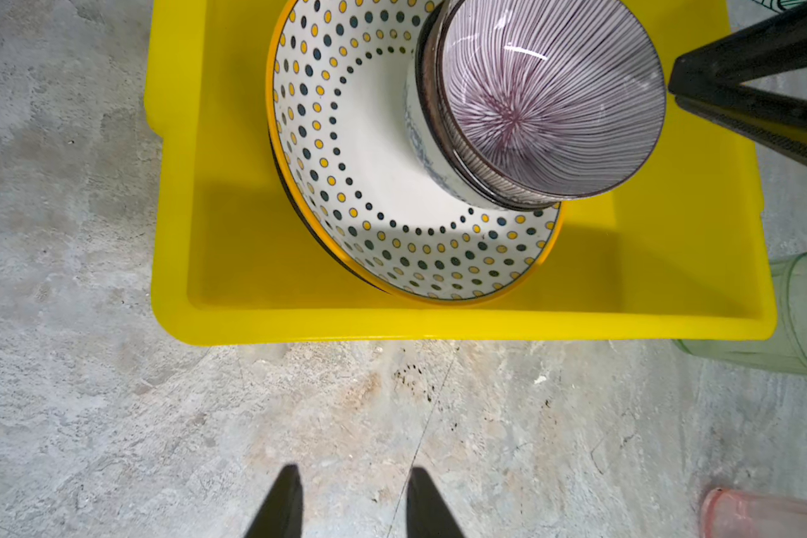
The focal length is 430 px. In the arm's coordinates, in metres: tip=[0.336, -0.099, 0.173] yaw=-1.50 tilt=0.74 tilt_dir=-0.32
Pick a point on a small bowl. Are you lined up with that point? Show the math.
Small bowl: pixel (535, 83)
Spot straight below the gripper: (253, 396)
Gap right in the picture: about 0.141 m
Gap up in the picture: about 0.163 m
Picture right, in the arm's axes = (cos(yaw), sin(yaw)) = (cos(-1.50), sin(-1.50)) = (0.071, -0.997)
Picture up, in the arm's axes = (-sin(yaw), cos(yaw)) = (0.997, 0.071)
Move = gap right * picture right + gap up * picture up = 0.141 * (0.071, -0.997) + 0.163 * (0.997, 0.071) = (0.173, -0.129) m
Target = tip + move = (0.336, -0.099) + (0.173, -0.129) = (0.509, -0.228) m
Length of the move = sqrt(0.173^2 + (-0.129)^2) = 0.216 m
Lined up (within 0.02 m)? 0.216 >= 0.02, so no
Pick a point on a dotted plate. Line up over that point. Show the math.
Dotted plate: pixel (421, 244)
Spot straight below the gripper: (253, 396)
Gap right in the picture: about 0.093 m
Gap up in the picture: about 0.083 m
Picture right, in the arm's axes = (cos(yaw), sin(yaw)) = (cos(-1.50), sin(-1.50)) = (0.071, -0.997)
Picture up, in the arm's axes = (-sin(yaw), cos(yaw)) = (0.997, 0.071)
Move = gap right * picture right + gap up * picture up = 0.093 * (0.071, -0.997) + 0.083 * (0.997, 0.071) = (0.089, -0.087) m
Target = tip + move = (0.336, -0.099) + (0.089, -0.087) = (0.425, -0.186) m
Length of the move = sqrt(0.089^2 + (-0.087)^2) = 0.124 m
Lined up to begin with (within 0.02 m)? 0.124 >= 0.02, so no
